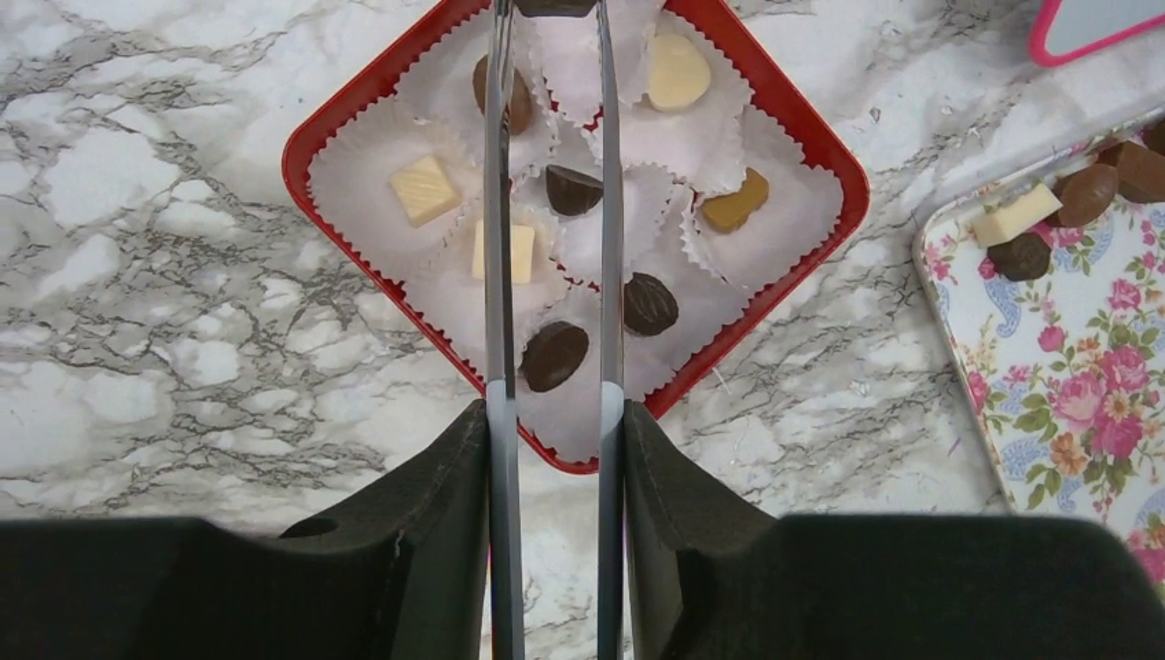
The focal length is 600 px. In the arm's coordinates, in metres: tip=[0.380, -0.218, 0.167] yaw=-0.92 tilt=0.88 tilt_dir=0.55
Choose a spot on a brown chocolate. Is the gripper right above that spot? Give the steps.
Brown chocolate: pixel (555, 349)
Going straight down, the gripper lands at: (537, 377)
Offset right in the picture ≈ 0.008 m
Offset up in the picture ≈ 0.013 m
Picture right, in the arm's axes = (cos(yaw), sin(yaw)) = (cos(-0.92), sin(-0.92)) = (0.606, -0.796)
Picture up, in the arm's axes = (-sin(yaw), cos(yaw)) = (0.796, 0.606)
Move = offset right × picture right + offset up × picture up = 0.008 × (0.606, -0.796) + 0.013 × (0.796, 0.606) = (0.015, 0.002) m
Goal = tip + move = (0.380, -0.218) + (0.015, 0.002) = (0.395, -0.216) m
Length of the move = √(0.015² + 0.002²) = 0.015 m
Lined up (within 0.02 m)? 0.015 < 0.02, so yes
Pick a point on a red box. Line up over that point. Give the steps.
Red box: pixel (778, 99)
Going straight down, the gripper lands at: (537, 377)
Offset right in the picture ≈ 0.106 m
Offset up in the picture ≈ 0.123 m
Picture right, in the arm's axes = (cos(yaw), sin(yaw)) = (cos(-0.92), sin(-0.92)) = (0.606, -0.796)
Picture up, in the arm's axes = (-sin(yaw), cos(yaw)) = (0.796, 0.606)
Move = offset right × picture right + offset up × picture up = 0.106 × (0.606, -0.796) + 0.123 × (0.796, 0.606) = (0.162, -0.010) m
Goal = tip + move = (0.380, -0.218) + (0.162, -0.010) = (0.542, -0.228) m
Length of the move = √(0.162² + (-0.010)²) = 0.162 m
Lined up before the move (within 0.02 m)? 0.162 ≥ 0.02, so no
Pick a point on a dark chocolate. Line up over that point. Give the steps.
Dark chocolate: pixel (649, 301)
Going straight down, the gripper lands at: (537, 377)
Offset right in the picture ≈ 0.052 m
Offset up in the picture ≈ 0.034 m
Picture right, in the arm's axes = (cos(yaw), sin(yaw)) = (cos(-0.92), sin(-0.92)) = (0.606, -0.796)
Picture up, in the arm's axes = (-sin(yaw), cos(yaw)) = (0.796, 0.606)
Move = offset right × picture right + offset up × picture up = 0.052 × (0.606, -0.796) + 0.034 × (0.796, 0.606) = (0.059, -0.021) m
Goal = tip + move = (0.380, -0.218) + (0.059, -0.021) = (0.439, -0.239) m
Length of the move = √(0.059² + (-0.021)²) = 0.063 m
Lined up before the move (within 0.02 m)? 0.063 ≥ 0.02, so no
